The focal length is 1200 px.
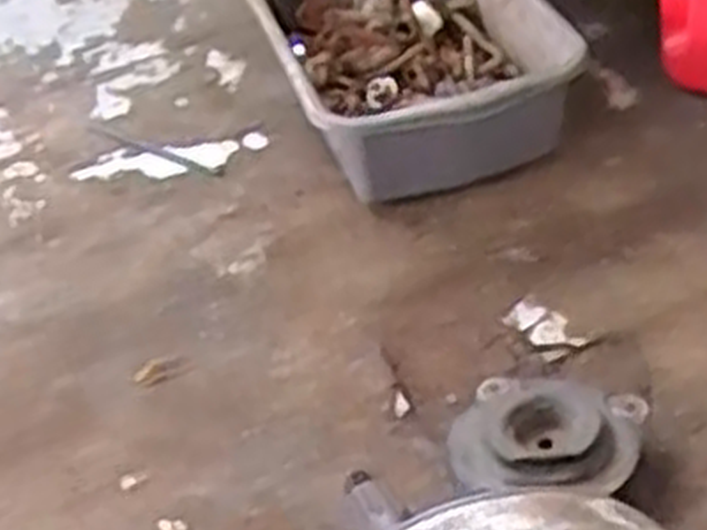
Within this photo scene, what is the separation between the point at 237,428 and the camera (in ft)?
3.011

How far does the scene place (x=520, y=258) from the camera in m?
1.008

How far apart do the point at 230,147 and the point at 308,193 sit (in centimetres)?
10.6

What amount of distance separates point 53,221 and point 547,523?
2.582 feet

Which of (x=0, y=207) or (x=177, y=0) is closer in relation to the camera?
(x=0, y=207)

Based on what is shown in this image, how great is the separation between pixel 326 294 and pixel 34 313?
0.787 feet

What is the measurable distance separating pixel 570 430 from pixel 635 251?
0.236 m

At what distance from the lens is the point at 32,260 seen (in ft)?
3.501

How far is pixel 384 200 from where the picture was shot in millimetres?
1060

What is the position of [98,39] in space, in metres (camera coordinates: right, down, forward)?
(-0.263, -0.234, 1.266)

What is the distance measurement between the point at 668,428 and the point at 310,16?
1.684 ft

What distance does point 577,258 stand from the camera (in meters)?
0.997

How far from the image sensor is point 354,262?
1.022 m

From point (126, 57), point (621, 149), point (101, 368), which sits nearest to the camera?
point (101, 368)

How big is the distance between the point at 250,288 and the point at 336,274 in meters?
0.073

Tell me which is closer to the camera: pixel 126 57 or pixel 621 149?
pixel 621 149

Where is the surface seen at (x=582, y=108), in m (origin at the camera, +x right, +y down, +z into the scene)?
(0.216, -0.147, 1.113)

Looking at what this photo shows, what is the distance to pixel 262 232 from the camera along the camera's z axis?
105.0 centimetres

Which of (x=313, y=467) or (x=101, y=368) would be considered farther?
(x=101, y=368)

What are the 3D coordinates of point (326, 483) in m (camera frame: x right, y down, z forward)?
(-0.019, 0.156, 0.869)

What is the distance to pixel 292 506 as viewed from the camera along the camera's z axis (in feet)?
2.814

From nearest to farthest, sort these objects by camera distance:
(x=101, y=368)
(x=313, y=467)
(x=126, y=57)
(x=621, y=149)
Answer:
1. (x=313, y=467)
2. (x=101, y=368)
3. (x=621, y=149)
4. (x=126, y=57)

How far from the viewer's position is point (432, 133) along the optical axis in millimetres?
994
